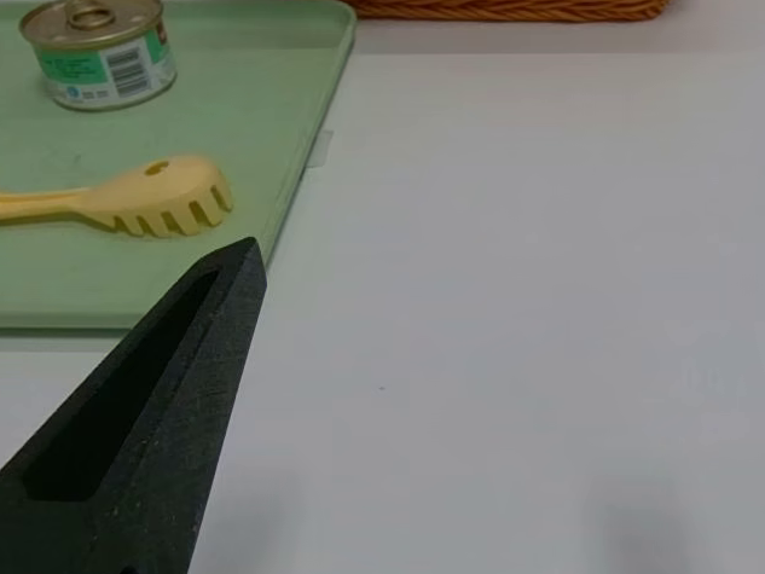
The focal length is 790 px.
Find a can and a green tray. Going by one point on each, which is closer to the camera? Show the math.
Can: at (97, 39), depth ≈ 35.7 cm
Green tray: at (28, 277), depth ≈ 28.8 cm
Depths: 28.8 < 35.7
Answer: green tray
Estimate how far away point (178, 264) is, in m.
0.291
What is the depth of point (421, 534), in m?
0.208
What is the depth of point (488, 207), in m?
0.317
